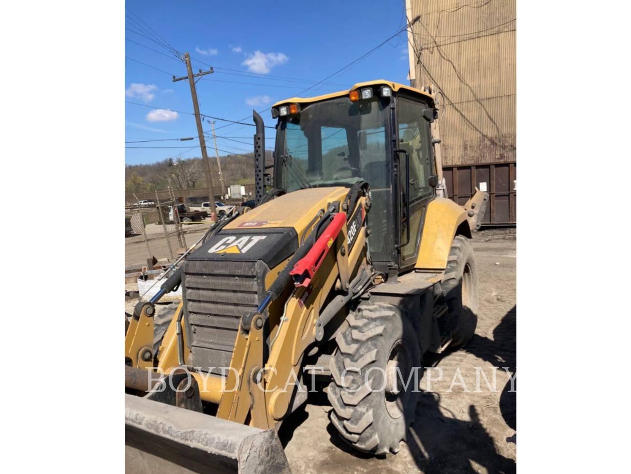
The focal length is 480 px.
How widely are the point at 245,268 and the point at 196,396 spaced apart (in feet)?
3.05

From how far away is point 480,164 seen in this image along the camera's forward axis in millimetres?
14510

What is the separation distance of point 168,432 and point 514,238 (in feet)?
43.6

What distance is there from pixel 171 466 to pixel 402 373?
2063 mm

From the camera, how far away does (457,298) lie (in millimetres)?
5309

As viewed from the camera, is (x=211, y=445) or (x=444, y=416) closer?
(x=211, y=445)

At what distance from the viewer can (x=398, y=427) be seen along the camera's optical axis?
3793 millimetres

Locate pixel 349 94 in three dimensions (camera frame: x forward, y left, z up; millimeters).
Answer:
(4579, -321, 1351)

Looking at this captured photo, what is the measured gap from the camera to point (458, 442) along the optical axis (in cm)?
384

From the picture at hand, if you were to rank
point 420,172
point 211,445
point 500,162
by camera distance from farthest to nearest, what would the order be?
point 500,162
point 420,172
point 211,445

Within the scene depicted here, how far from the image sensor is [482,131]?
1568 cm

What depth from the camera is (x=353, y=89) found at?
14.7 feet

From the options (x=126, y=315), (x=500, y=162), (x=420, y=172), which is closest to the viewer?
(x=420, y=172)

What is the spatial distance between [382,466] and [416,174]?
293cm

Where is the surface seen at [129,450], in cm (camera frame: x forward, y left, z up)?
(283, 109, -126)

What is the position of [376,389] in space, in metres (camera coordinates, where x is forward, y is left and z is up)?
(3.61, -0.46, -1.15)

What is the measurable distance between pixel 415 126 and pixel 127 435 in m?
3.95

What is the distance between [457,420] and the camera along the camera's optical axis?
4.16 metres

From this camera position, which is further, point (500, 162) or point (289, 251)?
point (500, 162)

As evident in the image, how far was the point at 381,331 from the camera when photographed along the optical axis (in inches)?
144

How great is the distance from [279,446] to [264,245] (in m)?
1.60

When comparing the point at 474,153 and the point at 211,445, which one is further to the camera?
the point at 474,153

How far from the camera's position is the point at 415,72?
635 inches
